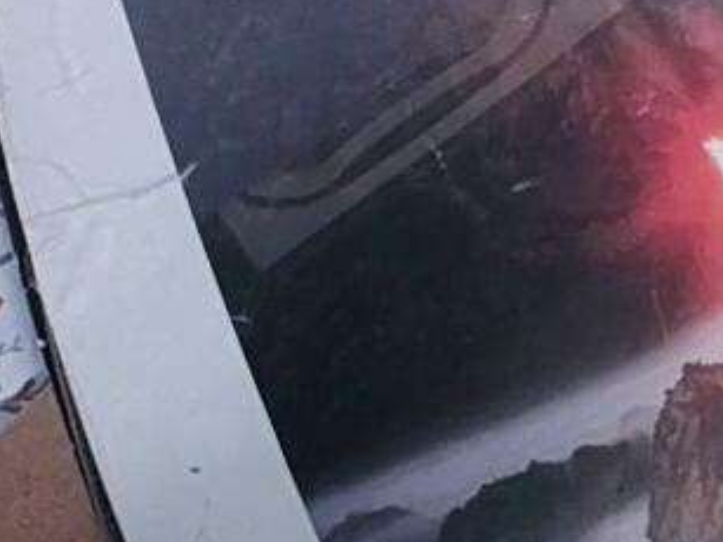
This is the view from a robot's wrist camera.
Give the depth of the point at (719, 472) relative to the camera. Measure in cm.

13.4 centimetres

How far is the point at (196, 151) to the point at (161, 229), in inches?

0.6 inches

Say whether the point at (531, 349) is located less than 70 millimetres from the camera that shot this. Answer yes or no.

No

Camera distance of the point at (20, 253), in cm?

11.6 centimetres

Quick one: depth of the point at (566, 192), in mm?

146 millimetres

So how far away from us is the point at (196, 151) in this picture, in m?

0.128 metres

